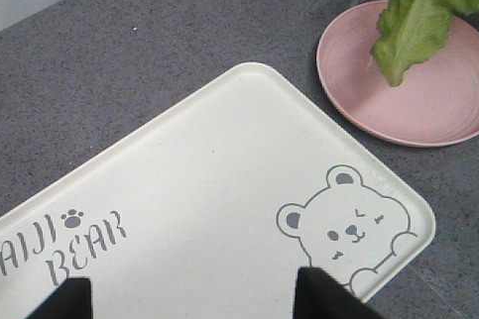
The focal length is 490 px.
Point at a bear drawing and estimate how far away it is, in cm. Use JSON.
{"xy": [350, 227], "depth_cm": 46.4}
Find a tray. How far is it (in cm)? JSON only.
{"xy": [193, 221], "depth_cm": 46.5}
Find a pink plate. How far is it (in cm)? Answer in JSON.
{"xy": [449, 98], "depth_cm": 53.1}
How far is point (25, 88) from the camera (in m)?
0.547
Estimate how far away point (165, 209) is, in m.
0.471
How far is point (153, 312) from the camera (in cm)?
42.6
